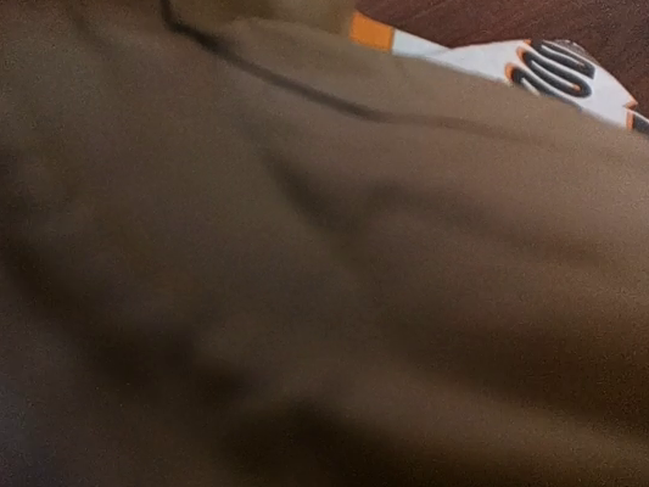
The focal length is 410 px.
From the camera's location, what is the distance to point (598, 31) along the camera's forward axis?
274mm

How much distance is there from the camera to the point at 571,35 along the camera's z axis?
0.277 m

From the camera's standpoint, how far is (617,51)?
0.271 meters

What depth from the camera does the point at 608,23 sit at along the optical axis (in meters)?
0.274

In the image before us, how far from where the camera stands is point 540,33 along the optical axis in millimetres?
280

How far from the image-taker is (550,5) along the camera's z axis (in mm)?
281

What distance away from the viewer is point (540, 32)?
280 millimetres

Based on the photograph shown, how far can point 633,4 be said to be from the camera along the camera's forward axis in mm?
272
